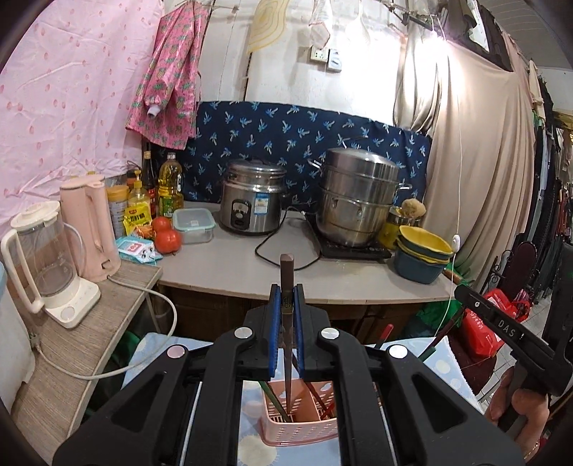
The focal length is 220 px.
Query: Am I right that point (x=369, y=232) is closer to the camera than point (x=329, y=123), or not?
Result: yes
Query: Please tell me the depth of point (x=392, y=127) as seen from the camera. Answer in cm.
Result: It's roughly 91.0 centimetres from the lens.
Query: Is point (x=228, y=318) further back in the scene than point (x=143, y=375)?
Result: yes
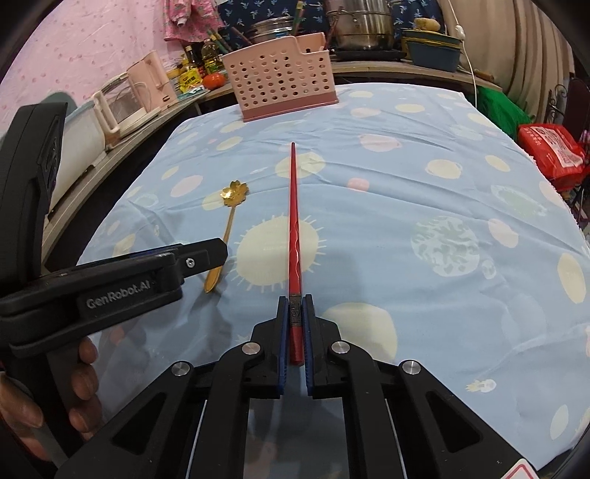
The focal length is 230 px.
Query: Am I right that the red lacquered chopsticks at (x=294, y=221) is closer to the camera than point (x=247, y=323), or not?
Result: no
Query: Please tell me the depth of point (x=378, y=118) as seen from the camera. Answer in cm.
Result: It's roughly 26.9 centimetres from the lens.
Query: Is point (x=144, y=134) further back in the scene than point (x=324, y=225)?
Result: yes
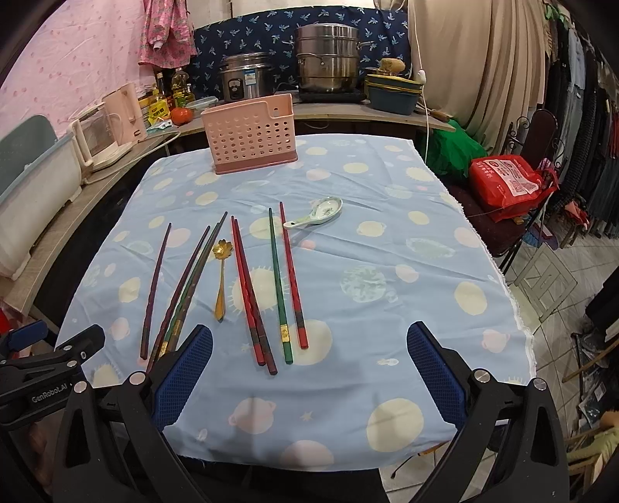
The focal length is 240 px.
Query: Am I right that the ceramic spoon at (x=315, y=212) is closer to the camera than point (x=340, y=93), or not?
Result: yes
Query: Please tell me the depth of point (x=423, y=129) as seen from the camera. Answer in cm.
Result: It's roughly 79.3 centimetres from the lens.
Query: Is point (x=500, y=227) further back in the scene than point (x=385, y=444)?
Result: yes
